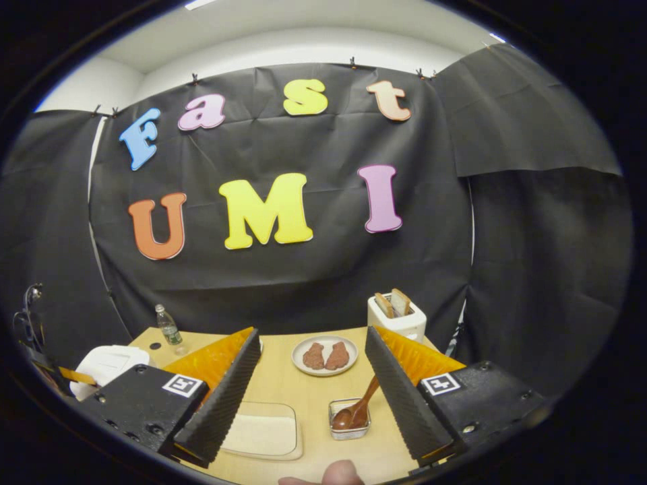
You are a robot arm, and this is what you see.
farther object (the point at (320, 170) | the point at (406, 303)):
the point at (320, 170)
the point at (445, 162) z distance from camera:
88.9cm
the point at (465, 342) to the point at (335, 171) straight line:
117.3cm
